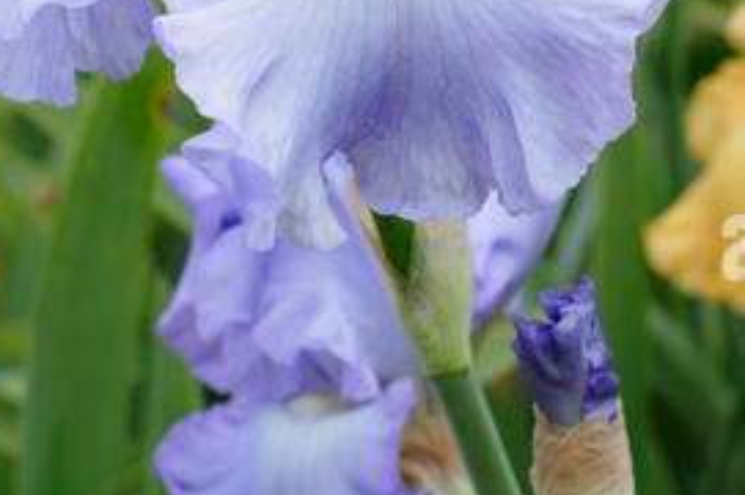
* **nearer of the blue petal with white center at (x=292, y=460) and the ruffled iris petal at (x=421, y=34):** The ruffled iris petal.
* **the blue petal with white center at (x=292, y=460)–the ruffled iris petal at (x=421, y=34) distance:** 6.5 in.
